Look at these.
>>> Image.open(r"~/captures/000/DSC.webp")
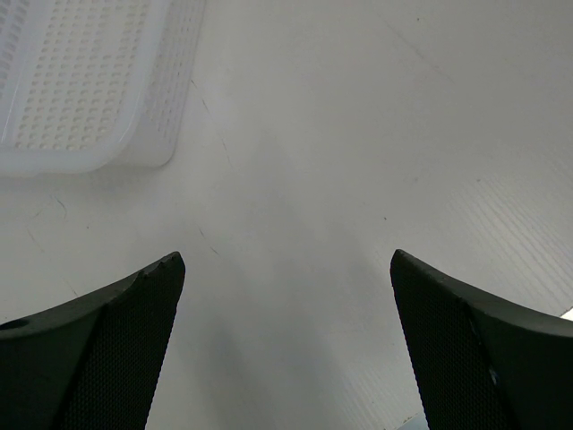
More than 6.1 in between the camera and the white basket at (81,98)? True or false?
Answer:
true
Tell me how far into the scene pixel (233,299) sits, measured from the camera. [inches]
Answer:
Estimated at 10.6 in.
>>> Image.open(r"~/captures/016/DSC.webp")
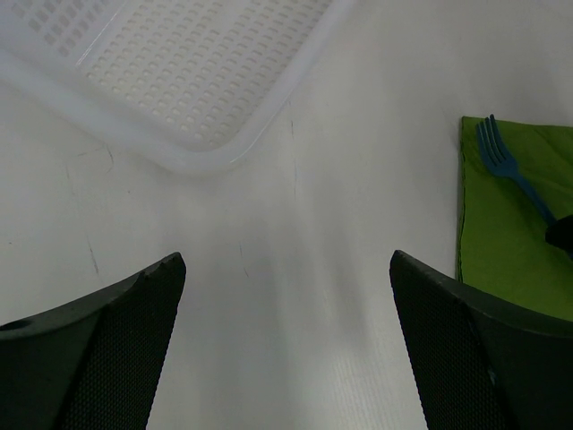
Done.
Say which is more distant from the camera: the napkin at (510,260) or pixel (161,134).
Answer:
Pixel (161,134) is further away.
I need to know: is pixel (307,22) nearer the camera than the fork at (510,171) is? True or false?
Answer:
false
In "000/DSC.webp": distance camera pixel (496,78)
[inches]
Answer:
I'd say 10.2 in.
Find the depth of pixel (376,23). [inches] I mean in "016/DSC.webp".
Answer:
I'd estimate 12.8 in.
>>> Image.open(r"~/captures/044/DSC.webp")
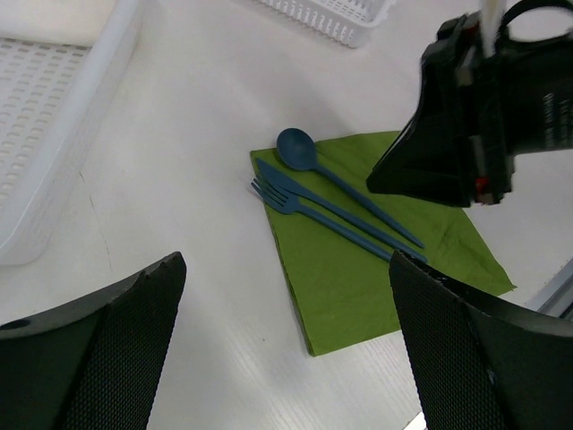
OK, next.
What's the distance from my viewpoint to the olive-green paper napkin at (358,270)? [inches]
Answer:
Somewhere near 12.1 in.
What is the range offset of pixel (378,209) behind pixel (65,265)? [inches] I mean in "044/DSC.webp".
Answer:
Around 2.5 in deeper.
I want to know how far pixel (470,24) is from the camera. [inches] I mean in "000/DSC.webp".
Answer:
Around 10.7 in.
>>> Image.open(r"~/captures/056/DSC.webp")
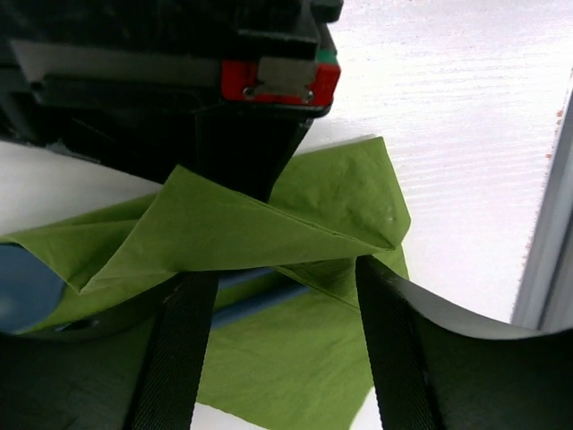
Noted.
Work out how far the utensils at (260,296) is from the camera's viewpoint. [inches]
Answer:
Approximately 6.3 in.
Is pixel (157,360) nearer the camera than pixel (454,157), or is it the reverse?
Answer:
Pixel (157,360) is in front.
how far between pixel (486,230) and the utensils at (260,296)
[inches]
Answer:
About 4.4 in apart.
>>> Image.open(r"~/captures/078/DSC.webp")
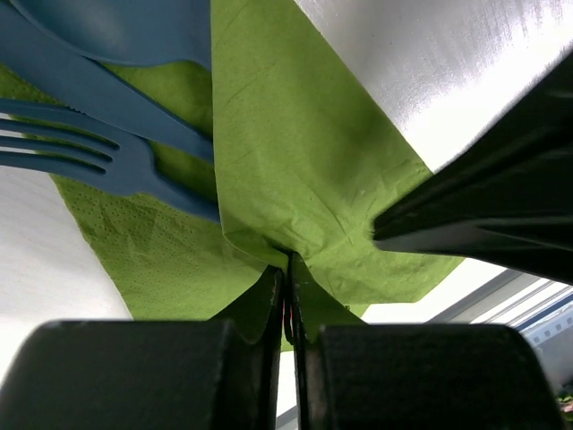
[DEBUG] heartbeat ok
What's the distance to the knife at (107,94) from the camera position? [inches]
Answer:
About 3.5 in from the camera.
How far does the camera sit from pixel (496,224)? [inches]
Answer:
Roughly 2.9 in.
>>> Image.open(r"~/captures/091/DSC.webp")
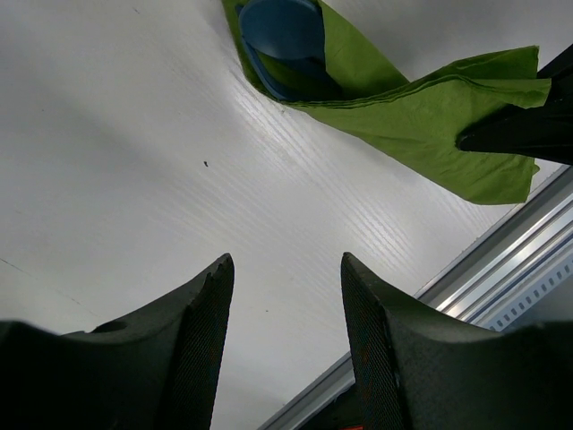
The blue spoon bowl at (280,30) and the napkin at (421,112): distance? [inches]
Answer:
I get 3.2 in.
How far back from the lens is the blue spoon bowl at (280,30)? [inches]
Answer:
About 7.0 in.
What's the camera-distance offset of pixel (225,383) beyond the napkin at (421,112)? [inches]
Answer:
Pixel (225,383) is 6.5 in farther back.
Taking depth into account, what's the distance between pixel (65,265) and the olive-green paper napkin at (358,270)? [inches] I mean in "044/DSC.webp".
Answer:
Best guess: 9.4 in.
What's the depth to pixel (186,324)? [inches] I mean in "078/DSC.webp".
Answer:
Around 1.3 in.
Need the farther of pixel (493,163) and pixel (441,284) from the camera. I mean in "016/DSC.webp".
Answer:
Pixel (493,163) is further away.
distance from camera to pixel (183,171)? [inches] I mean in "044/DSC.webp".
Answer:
Pixel (183,171) sits about 12.5 in away.
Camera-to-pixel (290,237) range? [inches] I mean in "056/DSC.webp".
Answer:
5.2 in from the camera.
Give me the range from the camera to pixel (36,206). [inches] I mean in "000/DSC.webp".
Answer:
I'd say 13.0 in.
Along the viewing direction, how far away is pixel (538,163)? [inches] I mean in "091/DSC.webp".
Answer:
The camera is 12.6 in from pixel (538,163).
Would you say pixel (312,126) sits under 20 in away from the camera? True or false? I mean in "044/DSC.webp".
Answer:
true
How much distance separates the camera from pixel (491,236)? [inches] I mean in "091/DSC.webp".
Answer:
Estimated at 13.8 in.
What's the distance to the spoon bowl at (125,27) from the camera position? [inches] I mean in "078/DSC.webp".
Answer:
3.1 in.
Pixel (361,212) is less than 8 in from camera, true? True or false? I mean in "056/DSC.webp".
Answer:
true
